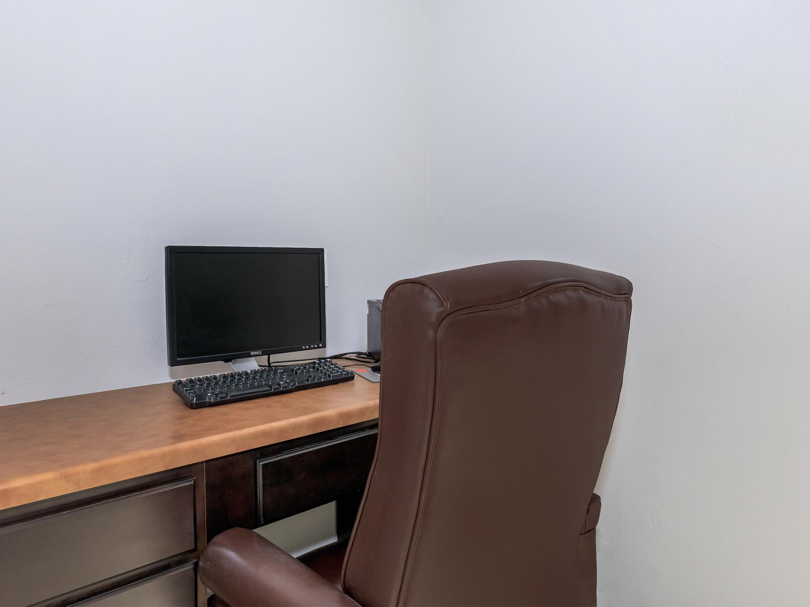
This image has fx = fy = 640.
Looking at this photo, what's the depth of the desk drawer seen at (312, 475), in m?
about 1.341 meters
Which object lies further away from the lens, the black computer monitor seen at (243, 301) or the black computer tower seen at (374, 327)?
the black computer tower
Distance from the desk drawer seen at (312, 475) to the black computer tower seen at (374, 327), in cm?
about 64.1 centimeters
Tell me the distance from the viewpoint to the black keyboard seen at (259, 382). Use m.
about 1.485 meters
